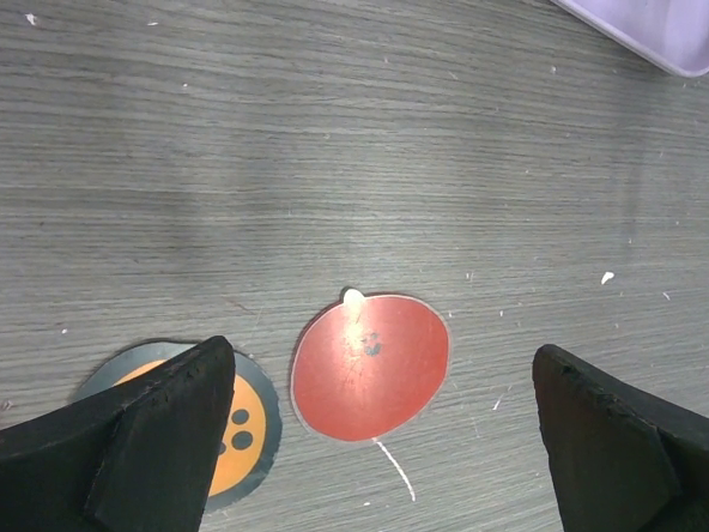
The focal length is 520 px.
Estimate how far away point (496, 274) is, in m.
0.28
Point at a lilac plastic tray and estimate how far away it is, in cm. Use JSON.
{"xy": [676, 30], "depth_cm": 29.2}
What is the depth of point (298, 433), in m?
0.25
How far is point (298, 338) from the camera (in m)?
0.24
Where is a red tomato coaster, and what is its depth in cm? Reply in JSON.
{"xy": [373, 348], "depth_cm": 25.8}
